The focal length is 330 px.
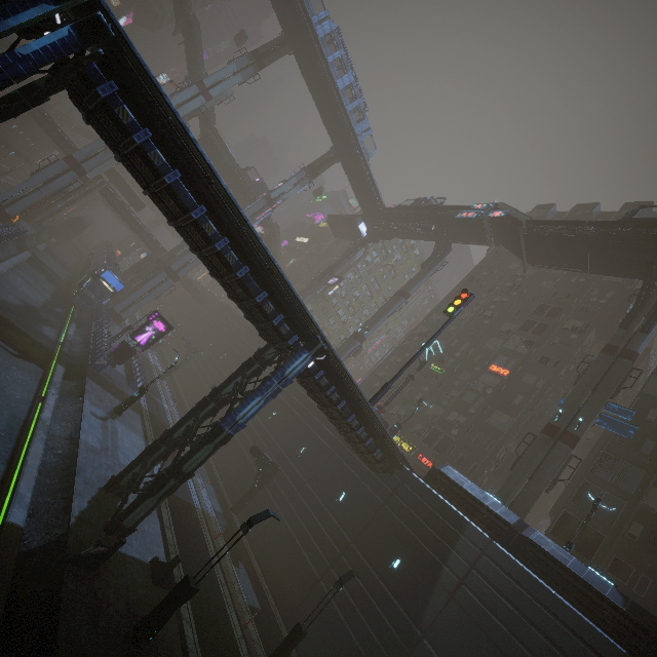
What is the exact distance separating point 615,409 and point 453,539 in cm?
1690

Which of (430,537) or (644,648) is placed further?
(430,537)

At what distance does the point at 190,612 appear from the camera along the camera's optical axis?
13.9m

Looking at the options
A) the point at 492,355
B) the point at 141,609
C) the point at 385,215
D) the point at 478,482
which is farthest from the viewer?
the point at 385,215

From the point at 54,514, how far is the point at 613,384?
34.6 meters

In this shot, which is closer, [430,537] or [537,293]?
[430,537]

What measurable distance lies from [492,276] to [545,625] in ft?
142

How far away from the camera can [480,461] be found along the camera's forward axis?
3209 centimetres

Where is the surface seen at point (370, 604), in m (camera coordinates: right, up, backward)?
(2.34, -15.50, -18.47)

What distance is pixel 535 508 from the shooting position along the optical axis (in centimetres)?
4472

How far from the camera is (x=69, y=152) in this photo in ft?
163

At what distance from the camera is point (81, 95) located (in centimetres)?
980

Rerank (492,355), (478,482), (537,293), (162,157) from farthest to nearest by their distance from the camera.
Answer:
1. (537,293)
2. (492,355)
3. (478,482)
4. (162,157)

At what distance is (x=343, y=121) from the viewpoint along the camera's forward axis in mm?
47062

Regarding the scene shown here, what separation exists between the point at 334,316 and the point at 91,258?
158 feet

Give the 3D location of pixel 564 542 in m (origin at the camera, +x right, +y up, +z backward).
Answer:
(17.23, -15.66, -24.03)

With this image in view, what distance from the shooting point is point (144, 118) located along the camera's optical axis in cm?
1035

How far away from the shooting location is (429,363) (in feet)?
137

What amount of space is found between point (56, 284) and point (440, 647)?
1926 inches

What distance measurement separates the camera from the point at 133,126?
1023cm

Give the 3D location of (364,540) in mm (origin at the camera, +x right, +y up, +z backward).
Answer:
(2350, -13673, -21188)

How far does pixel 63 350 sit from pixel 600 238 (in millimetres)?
45017

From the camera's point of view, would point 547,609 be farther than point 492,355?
No
